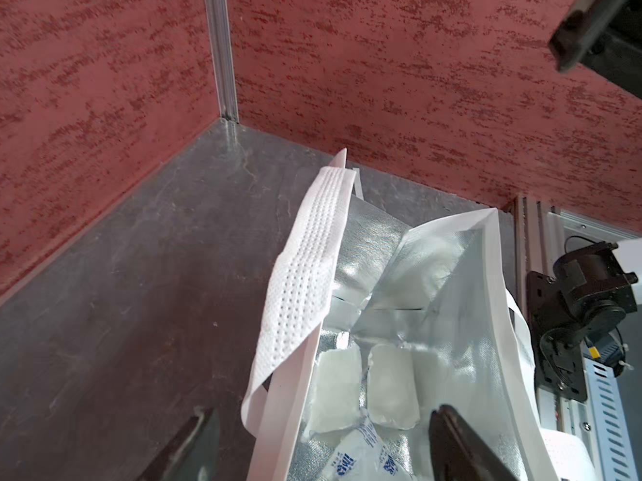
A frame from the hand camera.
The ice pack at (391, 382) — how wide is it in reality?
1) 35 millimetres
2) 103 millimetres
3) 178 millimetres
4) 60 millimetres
4
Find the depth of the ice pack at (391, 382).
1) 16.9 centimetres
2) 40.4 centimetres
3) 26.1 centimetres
2
